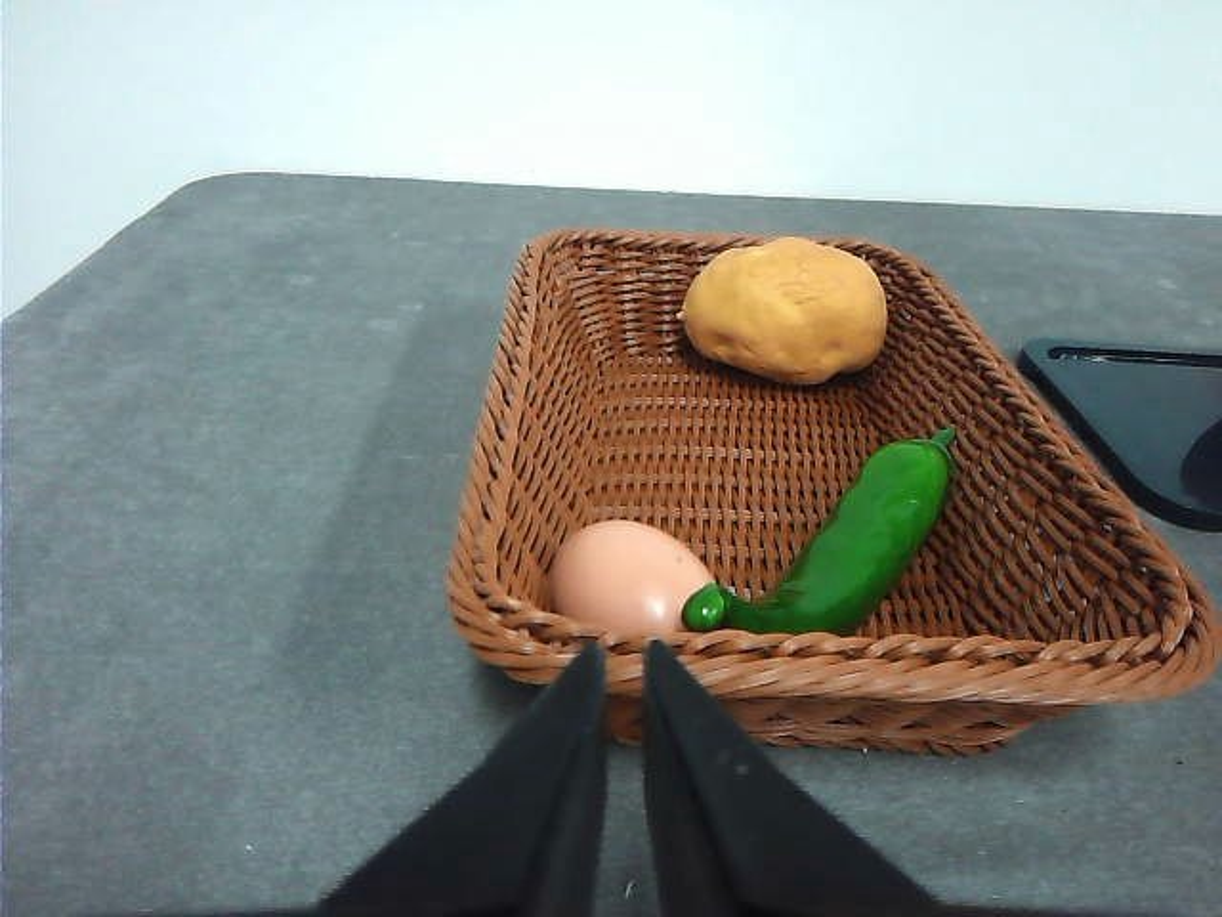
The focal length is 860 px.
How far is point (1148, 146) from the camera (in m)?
0.724
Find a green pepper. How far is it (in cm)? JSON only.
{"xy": [854, 541], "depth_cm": 27.9}
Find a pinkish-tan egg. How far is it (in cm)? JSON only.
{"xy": [631, 579], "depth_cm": 24.0}
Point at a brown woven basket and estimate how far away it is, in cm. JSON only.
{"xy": [575, 383], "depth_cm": 38.4}
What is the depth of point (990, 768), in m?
0.252
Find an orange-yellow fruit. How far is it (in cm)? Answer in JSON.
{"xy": [783, 308], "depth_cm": 37.5}
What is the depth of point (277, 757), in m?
0.241
